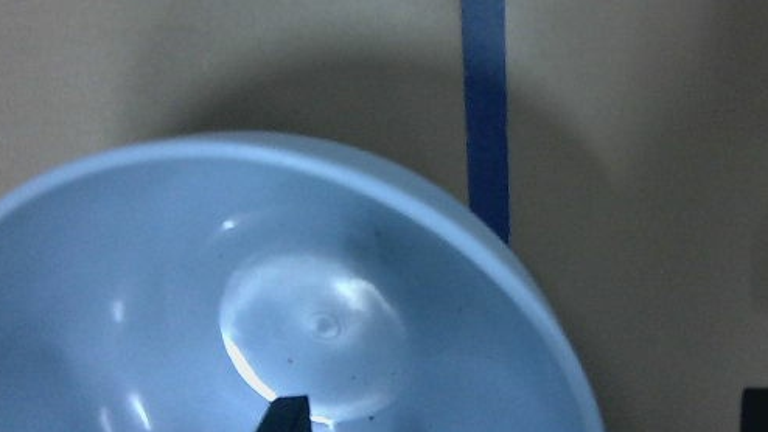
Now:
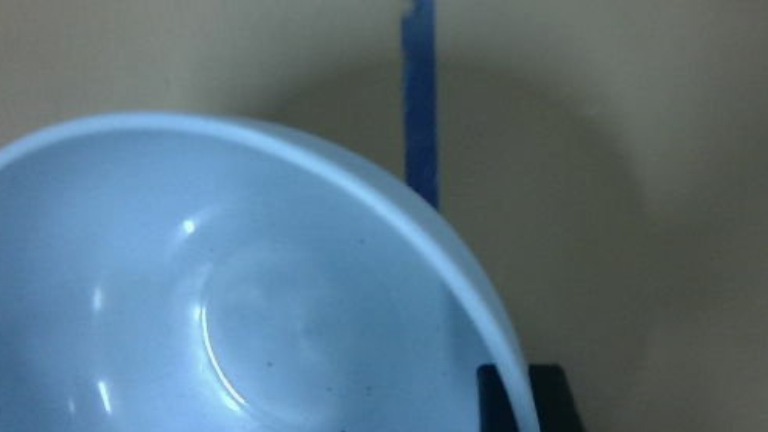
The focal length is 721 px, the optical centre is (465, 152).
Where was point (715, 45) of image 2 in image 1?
out of view
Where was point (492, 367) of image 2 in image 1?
on the gripper
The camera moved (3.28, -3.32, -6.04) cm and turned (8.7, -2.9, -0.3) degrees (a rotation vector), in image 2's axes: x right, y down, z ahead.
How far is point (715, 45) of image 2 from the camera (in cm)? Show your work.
Match in image 1: out of view, so can't triangulate
Depth ≈ 20.2 cm
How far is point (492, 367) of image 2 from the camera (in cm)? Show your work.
Match in image 1: it moves with the camera, so can't triangulate
Depth ≈ 15.4 cm
